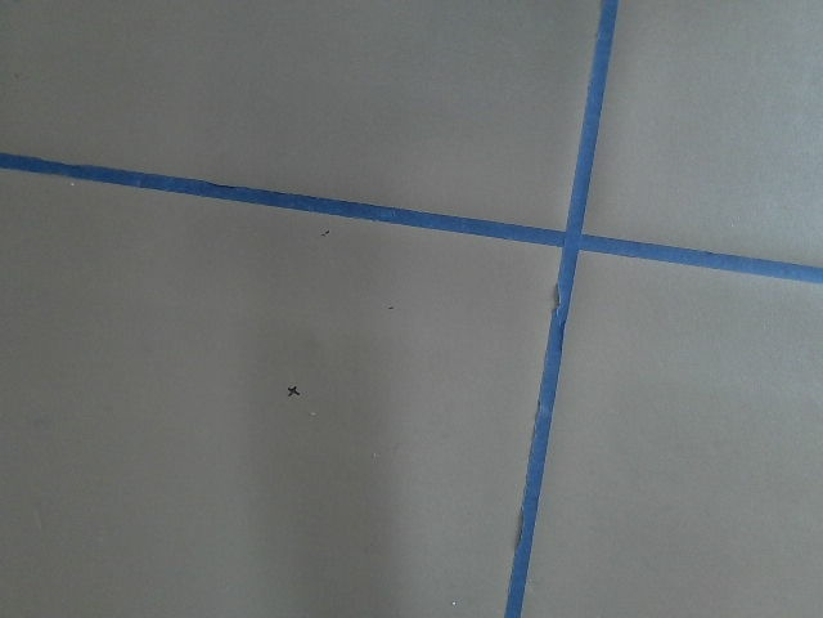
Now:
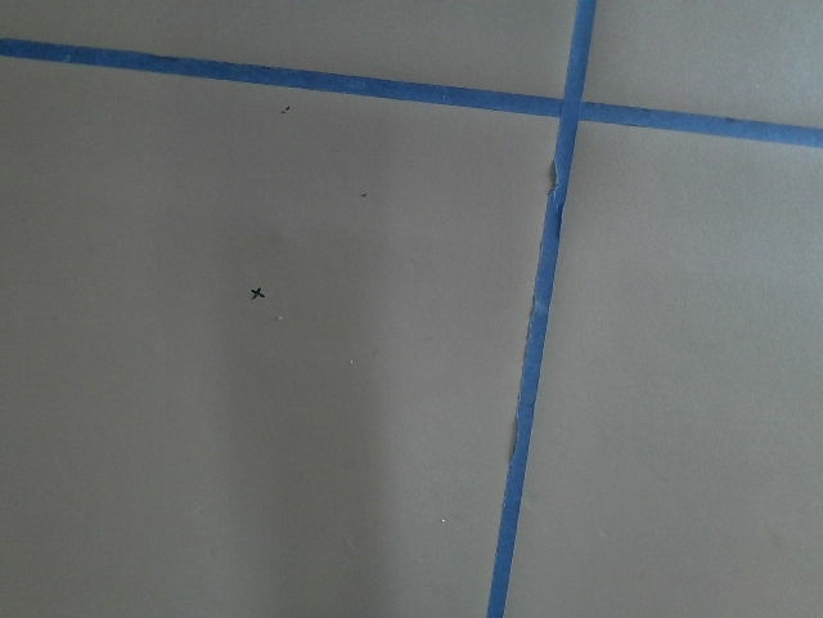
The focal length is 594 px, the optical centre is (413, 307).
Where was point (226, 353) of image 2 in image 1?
[262, 443]
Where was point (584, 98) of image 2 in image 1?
[584, 231]
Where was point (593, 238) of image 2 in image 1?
[591, 351]
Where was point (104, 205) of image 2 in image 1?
[161, 309]
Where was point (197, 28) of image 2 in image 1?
[252, 163]
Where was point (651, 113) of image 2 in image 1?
[641, 246]
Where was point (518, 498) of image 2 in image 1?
[523, 584]
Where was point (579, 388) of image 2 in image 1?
[578, 484]
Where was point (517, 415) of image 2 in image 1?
[522, 507]
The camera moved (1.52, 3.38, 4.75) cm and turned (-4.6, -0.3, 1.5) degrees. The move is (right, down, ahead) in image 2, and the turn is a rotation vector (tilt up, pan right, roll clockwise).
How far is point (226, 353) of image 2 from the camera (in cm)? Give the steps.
Match in image 1: (262, 443)
Lens distortion: small
Corrected for the turn = (262, 443) rotated by (4.6, 0.3, -1.5) degrees = (271, 397)
Parallax in x = 271 - 226 = 45 px
Pixels from centre = 271 - 413 = -142 px
Depth = (focal length · move right - pixels from centre · move ahead) / parallax = (594 · 1.52 - (-142) · 4.75) / 45 = (902.88 - (-674.5)) / 45 = 1577.38 / 45 = 35.1 cm
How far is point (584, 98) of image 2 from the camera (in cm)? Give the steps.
Match in image 1: (584, 231)
Lens distortion: small
Corrected for the turn = (584, 231) rotated by (4.6, 0.3, -1.5) degrees = (587, 177)
Parallax in y = 177 - 98 = 79 px
Pixels from centre = 177 - 307 = -130 px
Depth = (focal length · move down - pixels from centre · move ahead) / parallax = (594 · 3.38 - (-130) · 4.75) / 79 = (2007.72 - (-617.5)) / 79 = 2625.22 / 79 = 33.2 cm
